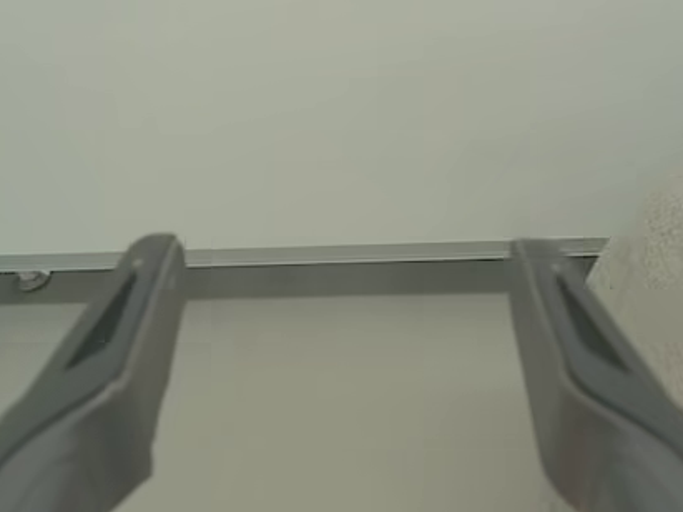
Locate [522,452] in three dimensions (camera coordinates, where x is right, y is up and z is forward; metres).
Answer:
(0.141, -0.153, 0.652)

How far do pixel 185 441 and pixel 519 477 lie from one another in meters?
0.27

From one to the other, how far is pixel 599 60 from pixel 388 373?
31.3 cm

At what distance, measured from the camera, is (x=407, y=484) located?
636 mm

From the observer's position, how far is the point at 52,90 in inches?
25.37

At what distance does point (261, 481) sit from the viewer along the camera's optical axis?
2.125 feet

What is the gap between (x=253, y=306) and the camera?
803mm

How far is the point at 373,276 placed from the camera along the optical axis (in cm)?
82.1

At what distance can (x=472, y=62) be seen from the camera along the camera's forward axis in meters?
0.62

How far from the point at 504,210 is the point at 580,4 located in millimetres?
192

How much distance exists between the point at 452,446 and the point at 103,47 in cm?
41.7

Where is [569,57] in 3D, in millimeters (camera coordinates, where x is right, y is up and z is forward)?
(173, 151, 615)

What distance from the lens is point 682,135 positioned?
0.66m

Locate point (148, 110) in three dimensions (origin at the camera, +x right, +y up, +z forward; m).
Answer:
(-0.157, 0.119, 0.655)

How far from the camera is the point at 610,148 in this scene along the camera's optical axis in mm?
666

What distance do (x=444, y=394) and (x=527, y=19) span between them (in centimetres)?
31.4

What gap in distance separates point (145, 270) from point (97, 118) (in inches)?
23.48

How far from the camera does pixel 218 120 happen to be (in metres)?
0.66
